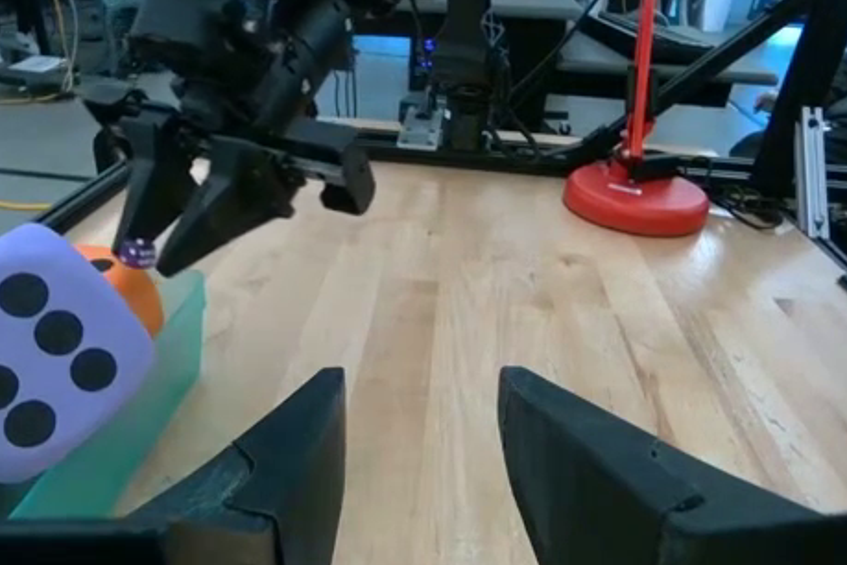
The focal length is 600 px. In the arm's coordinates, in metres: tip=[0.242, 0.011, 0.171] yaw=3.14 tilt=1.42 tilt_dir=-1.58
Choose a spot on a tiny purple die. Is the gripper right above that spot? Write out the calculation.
Tiny purple die: at (133, 252)
Spot straight below the gripper: below the picture
Gap right in the picture ≈ -0.131 m
Gap up in the picture ≈ 0.202 m
Picture right, in the arm's axes = (cos(yaw), sin(yaw)) = (cos(3.14), sin(3.14)) = (-1.000, 0.002)
Picture up, in the arm's axes = (-sin(yaw), cos(yaw)) = (-0.002, -1.000)
Move = gap right × picture right + gap up × picture up = -0.131 × (-1.000, 0.002) + 0.202 × (-0.002, -1.000) = (0.131, -0.202) m
New position = tip + move = (0.242, 0.011) + (0.131, -0.202) = (0.373, -0.191) m
Distance to move = √(0.131² + (-0.202)²) = 0.241 m
Lined up (within 0.02 m)? 0.241 ≥ 0.02, so no
